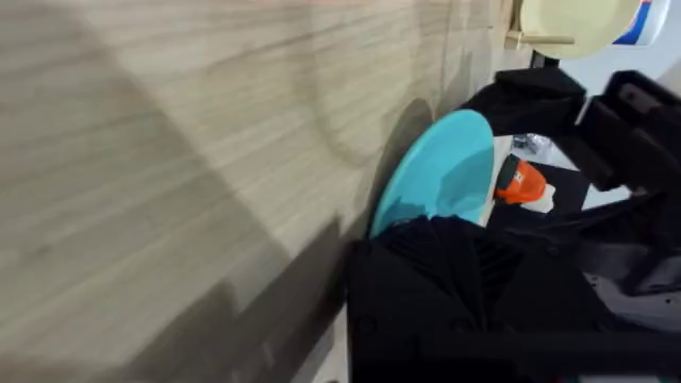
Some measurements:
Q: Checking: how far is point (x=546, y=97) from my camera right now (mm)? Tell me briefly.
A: Point (x=546, y=97) is at a depth of 262mm.
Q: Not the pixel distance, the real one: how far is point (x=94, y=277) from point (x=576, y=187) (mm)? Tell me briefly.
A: The vector from point (x=94, y=277) to point (x=576, y=187) has a length of 2661mm.
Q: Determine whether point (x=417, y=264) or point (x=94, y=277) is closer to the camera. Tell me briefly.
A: Depth-wise, of point (x=417, y=264) and point (x=94, y=277), the nearer is point (x=94, y=277).
